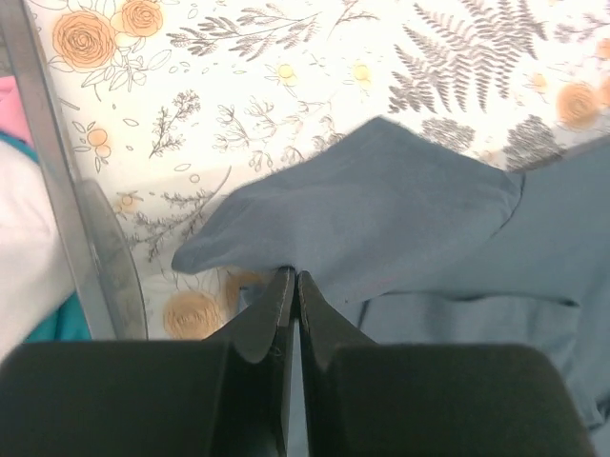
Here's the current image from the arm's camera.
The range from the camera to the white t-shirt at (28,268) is 7.3 in.
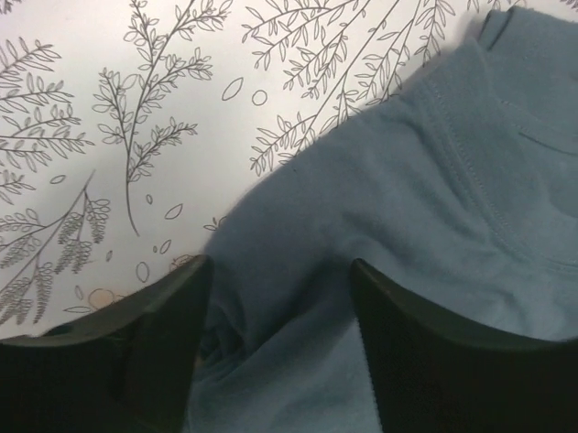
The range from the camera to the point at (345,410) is 6.4 in.
